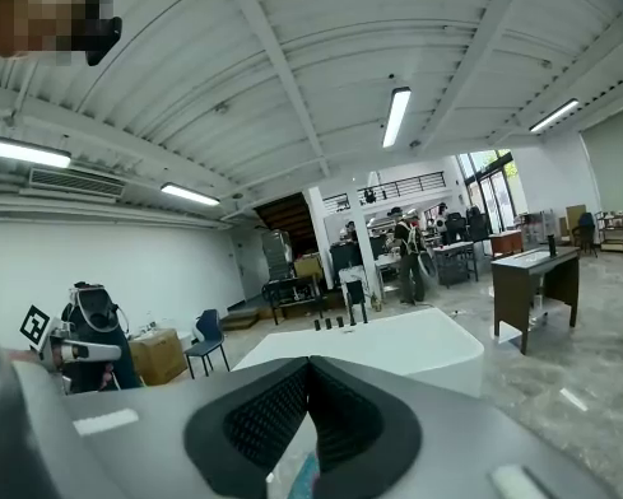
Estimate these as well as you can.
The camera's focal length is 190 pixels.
Give me the depth of the surface at column 164, row 344. No need to be exact. 257 centimeters
Give me the depth of the surface at column 266, row 217. No need to be exact. 620 centimeters
Give me the depth of the surface at column 156, row 373. No need to be exact. 220 centimeters
Give me the depth of the surface at column 231, row 139. No need to be exact. 278 centimeters
Give me the depth of the surface at column 264, row 101. No need to be exact. 220 centimeters
Give me the depth of the surface at column 413, row 331. No need to be exact. 141 centimeters
